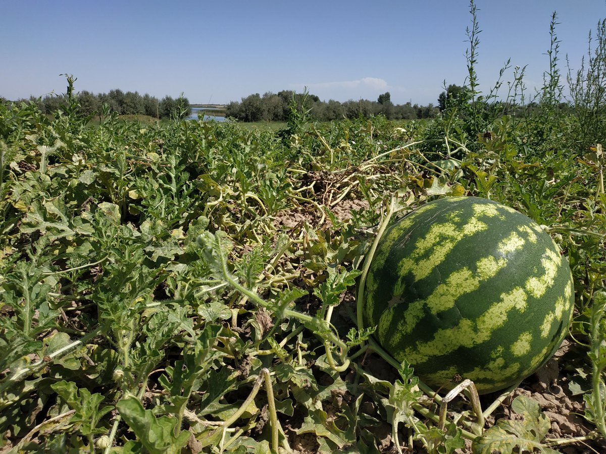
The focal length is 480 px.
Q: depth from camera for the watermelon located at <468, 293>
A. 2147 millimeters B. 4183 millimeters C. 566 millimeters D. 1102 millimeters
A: C
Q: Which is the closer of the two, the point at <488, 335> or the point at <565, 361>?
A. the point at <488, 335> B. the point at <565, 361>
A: A
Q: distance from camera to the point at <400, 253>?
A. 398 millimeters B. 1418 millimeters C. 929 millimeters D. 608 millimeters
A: D
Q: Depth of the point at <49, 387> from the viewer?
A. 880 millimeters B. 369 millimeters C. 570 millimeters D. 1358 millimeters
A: C
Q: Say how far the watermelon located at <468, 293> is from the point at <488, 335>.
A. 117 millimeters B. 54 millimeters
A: B
